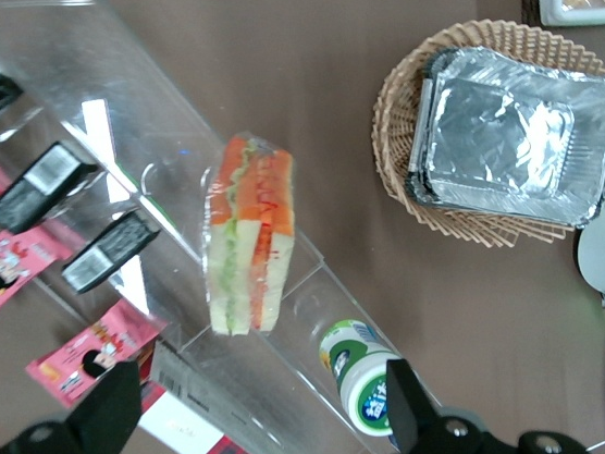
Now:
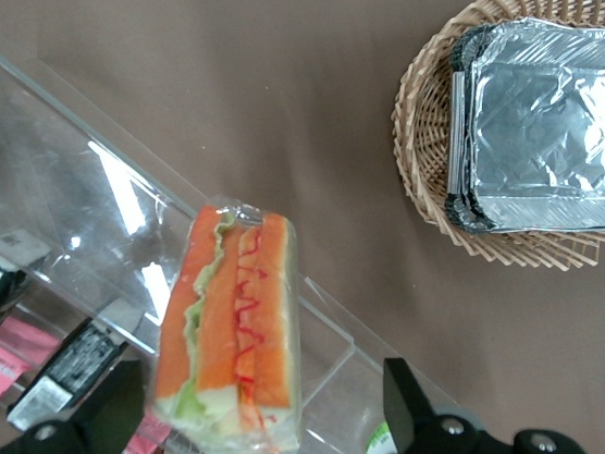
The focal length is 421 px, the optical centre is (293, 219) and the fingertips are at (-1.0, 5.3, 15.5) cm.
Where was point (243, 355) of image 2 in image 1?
[264, 212]
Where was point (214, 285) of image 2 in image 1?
[243, 180]
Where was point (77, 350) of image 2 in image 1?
[122, 230]
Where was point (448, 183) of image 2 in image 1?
[409, 164]
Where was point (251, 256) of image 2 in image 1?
[267, 170]
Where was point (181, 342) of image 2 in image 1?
[225, 201]
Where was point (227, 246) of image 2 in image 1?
[251, 162]
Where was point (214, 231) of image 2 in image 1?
[242, 152]
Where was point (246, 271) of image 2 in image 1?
[263, 177]
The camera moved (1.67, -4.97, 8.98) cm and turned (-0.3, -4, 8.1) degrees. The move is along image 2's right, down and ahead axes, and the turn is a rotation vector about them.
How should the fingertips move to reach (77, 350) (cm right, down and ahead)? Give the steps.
Match in image 1: (122, 230)
Lens distortion: small
Corrected for the turn = (122, 230) rotated by (0.3, 4, -8.1) degrees = (158, 249)
Disparity in y = 249 − 350 = -101 px
Pixels from centre = 249 − 219 = 30 px
Depth = (focal length × move down − pixels from centre × move ahead) / disparity = (421 × (-4.97) − 30 × 8.98) / (-101) = (-2092.37 − 269.4) / (-101) = -2361.77 / (-101) = 23.4 cm
Right of the camera = (x − centre x) × depth / focal length = (77 − 293) × 23.4 / 421 = -12.0 cm
Down from the camera = (y − centre y) × depth / focal length = (350 − 219) × 23.4 / 421 = 7.3 cm
From the fingertips = (right, down, depth) − fingertips = (-12.0, 7.3, 23.4) − (-1.0, 5.3, 15.5) = (-11.0, 2.0, 7.9) cm
Between the fingers? no
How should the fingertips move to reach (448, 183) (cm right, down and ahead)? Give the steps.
Match in image 1: (409, 164)
Lens distortion: small
Corrected for the turn = (409, 164) rotated by (0.3, 4, -8.1) degrees = (432, 142)
Disparity in y = 142 − 183 = -41 px
Pixels from centre = 142 − 219 = -77 px
Depth = (focal length × move down − pixels from centre × move ahead) / disparity = (421 × (-4.97) − (-77) × 8.98) / (-41) = (-2092.37 − (-691.46)) / (-41) = -1400.91 / (-41) = 34.2 cm
Right of the camera = (x − centre x) × depth / focal length = (448 − 293) × 34.2 / 421 = 12.6 cm
Down from the camera = (y − centre y) × depth / focal length = (183 − 219) × 34.2 / 421 = -2.9 cm
From the fingertips = (right, down, depth) − fingertips = (12.6, -2.9, 34.2) − (-1.0, 5.3, 15.5) = (13.6, -8.2, 18.7) cm
Between the fingers? no
